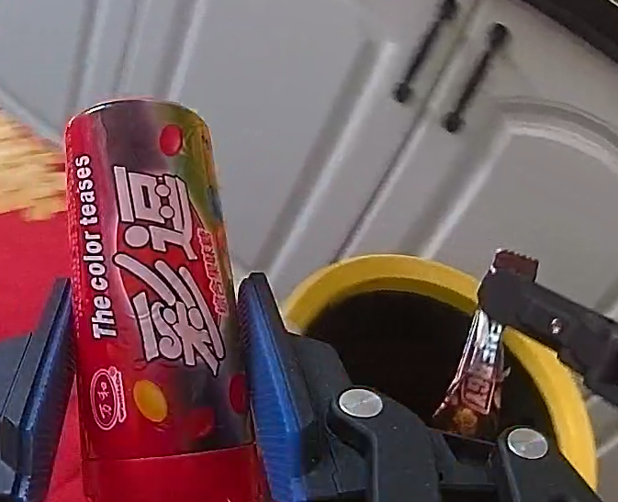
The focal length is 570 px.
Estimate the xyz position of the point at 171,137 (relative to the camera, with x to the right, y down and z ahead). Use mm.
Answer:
(-28, -23, 111)

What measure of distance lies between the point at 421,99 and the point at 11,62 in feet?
2.35

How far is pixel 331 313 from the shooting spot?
0.41 metres

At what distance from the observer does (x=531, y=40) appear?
1.690ft

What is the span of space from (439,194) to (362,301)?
26.0cm

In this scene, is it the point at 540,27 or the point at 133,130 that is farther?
the point at 540,27

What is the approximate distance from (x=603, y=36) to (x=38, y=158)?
1.649 ft

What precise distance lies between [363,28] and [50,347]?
0.57 m

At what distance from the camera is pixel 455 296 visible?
456 mm

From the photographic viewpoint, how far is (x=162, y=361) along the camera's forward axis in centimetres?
9.6

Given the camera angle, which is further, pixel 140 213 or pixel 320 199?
pixel 320 199

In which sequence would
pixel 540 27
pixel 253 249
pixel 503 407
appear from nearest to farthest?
pixel 503 407 → pixel 540 27 → pixel 253 249

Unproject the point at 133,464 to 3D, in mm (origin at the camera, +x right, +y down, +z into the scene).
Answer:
(-28, 38, 91)

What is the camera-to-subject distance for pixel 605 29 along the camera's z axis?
0.46 metres

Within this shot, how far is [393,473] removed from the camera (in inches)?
2.86

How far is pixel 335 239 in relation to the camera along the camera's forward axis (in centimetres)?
74.1

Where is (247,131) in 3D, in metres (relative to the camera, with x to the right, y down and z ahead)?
(-0.078, -0.154, 0.719)

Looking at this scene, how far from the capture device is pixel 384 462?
0.07m

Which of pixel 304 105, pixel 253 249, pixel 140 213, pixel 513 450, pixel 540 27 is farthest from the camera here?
pixel 253 249

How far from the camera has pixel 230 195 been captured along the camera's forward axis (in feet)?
2.57

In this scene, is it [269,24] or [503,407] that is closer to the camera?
[503,407]

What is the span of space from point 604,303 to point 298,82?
45.9cm

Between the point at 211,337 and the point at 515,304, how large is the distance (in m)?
0.15
